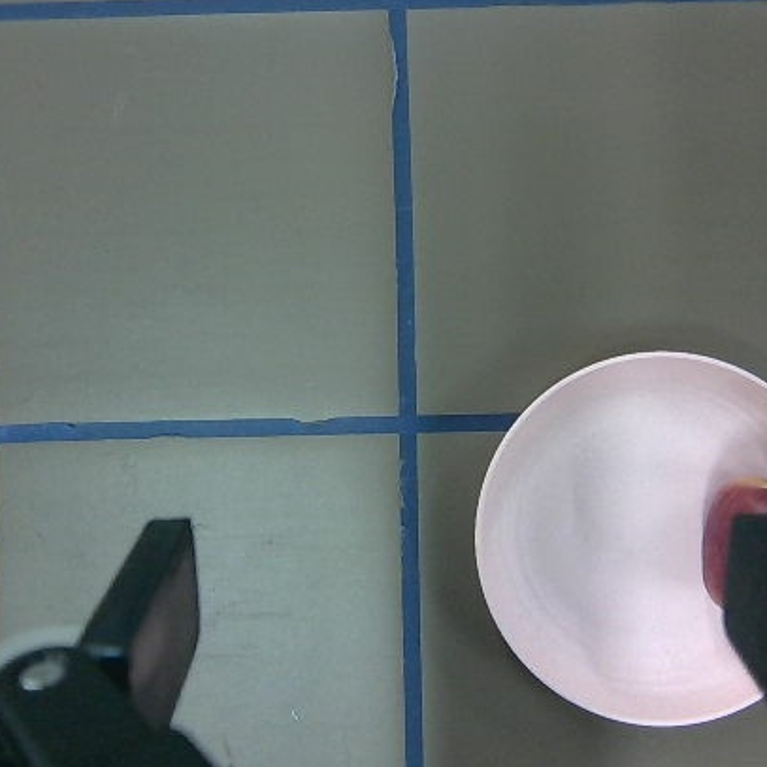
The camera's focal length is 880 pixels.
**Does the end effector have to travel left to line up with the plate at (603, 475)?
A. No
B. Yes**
A.

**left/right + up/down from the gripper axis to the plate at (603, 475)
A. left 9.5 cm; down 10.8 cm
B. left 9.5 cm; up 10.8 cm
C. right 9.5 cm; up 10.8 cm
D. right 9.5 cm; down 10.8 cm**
D.

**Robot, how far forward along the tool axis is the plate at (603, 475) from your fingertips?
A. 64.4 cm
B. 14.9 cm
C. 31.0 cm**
C.

